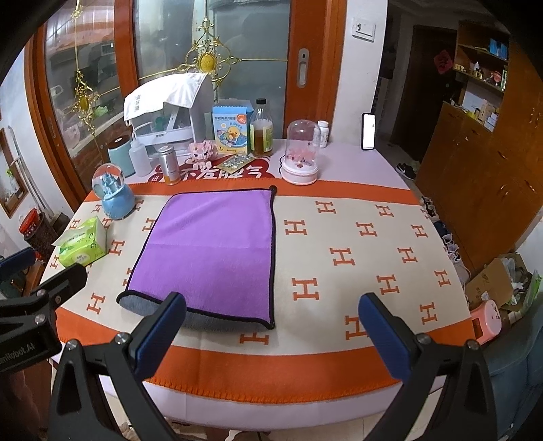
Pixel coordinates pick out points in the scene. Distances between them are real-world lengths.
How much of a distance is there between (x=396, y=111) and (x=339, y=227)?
10.404 ft

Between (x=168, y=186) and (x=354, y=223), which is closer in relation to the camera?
(x=354, y=223)

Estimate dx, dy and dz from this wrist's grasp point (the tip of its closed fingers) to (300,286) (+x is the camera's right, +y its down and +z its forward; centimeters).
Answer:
(5.1, 5.9, 23.5)

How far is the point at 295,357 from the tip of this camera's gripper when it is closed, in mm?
219

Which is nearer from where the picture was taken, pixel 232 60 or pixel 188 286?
pixel 188 286

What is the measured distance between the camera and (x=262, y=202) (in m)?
0.49

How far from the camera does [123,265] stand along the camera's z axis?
371mm

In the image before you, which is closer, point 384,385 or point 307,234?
point 384,385

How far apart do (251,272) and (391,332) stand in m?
0.32

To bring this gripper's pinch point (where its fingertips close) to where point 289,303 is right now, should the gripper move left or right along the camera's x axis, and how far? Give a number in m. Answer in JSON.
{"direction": "right", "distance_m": 0.028}

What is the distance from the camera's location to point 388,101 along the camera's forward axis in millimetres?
2313

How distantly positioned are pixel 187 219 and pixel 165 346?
16.15 inches

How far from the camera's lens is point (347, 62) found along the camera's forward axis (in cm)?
52.9

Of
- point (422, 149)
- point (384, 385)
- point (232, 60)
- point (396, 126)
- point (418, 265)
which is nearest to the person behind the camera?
point (384, 385)

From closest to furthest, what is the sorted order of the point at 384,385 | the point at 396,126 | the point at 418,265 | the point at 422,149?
the point at 384,385, the point at 418,265, the point at 422,149, the point at 396,126

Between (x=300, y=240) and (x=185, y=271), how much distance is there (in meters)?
0.24

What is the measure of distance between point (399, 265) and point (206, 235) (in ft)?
1.40

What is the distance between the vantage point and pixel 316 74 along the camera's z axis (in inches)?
23.12

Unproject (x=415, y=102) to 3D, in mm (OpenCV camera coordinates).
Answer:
(1953, -1778, 1887)

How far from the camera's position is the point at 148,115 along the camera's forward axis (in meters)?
0.55

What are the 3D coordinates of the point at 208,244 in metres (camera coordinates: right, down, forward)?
(-0.132, 0.023, 0.414)

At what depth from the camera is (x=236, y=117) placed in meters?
0.57

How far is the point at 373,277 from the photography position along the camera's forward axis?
37.4 centimetres

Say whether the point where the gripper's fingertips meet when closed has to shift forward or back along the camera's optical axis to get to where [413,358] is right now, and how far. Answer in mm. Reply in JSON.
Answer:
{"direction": "back", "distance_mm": 71}

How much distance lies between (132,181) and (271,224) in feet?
1.69

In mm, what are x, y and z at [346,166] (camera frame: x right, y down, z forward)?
(253, -227, 651)

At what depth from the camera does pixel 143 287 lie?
338mm
